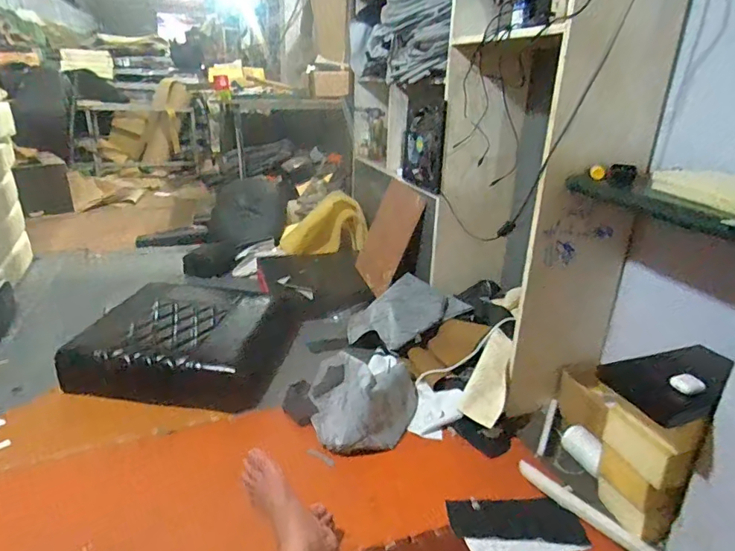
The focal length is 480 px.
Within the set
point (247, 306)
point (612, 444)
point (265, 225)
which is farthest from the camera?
point (265, 225)

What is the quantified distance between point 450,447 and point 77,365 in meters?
1.01

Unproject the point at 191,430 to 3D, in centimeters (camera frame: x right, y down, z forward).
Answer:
(-43.2, 38.0, 116.3)

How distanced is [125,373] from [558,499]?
1.11m

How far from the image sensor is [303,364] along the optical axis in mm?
1468

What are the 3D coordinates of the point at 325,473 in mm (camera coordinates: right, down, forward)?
(-99, 460, 1108)

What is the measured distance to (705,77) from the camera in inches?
37.79

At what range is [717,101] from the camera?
37.67 inches

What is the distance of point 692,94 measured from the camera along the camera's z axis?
101.2 cm

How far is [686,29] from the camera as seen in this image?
1.00 m

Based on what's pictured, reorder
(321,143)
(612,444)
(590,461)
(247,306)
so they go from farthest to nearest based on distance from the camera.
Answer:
(321,143), (247,306), (590,461), (612,444)

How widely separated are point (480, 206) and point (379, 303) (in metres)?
0.47

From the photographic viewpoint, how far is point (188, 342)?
1346 millimetres

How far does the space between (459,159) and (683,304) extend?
729mm

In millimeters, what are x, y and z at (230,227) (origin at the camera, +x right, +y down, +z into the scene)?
(-651, -229, 2256)

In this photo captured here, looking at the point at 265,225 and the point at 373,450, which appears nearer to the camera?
the point at 373,450

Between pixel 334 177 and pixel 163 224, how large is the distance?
100.5 centimetres

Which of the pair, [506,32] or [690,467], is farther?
[506,32]

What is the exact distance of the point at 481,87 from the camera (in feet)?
4.42

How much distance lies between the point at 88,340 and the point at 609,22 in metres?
1.45

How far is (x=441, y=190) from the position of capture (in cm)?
154.7

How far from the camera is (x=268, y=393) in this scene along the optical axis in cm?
137.7
